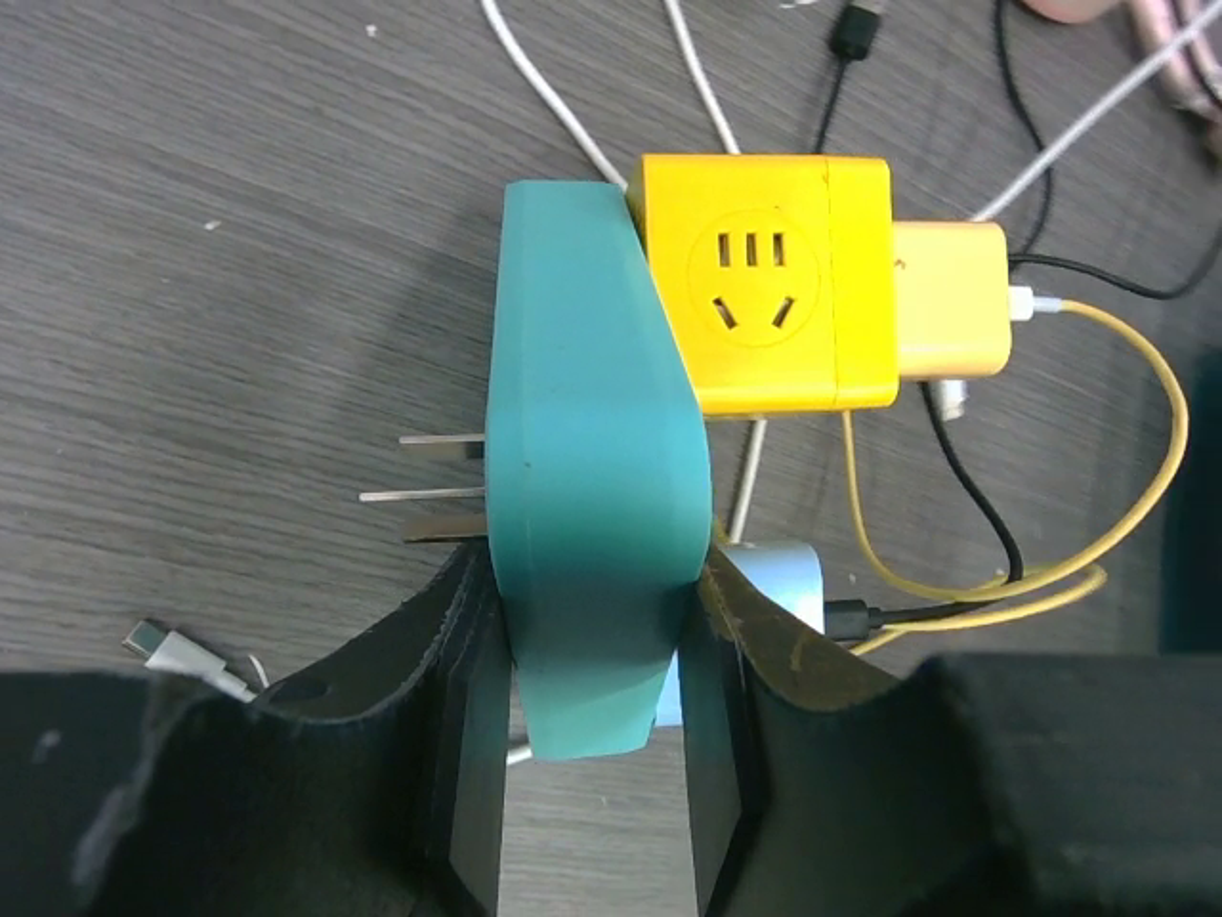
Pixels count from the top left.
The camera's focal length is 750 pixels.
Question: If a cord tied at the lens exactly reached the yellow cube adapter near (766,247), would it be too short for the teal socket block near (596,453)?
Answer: No

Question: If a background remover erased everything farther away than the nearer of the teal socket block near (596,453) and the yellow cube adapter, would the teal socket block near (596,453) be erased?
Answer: No

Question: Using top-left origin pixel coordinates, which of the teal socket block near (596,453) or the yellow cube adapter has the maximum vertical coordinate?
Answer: The teal socket block

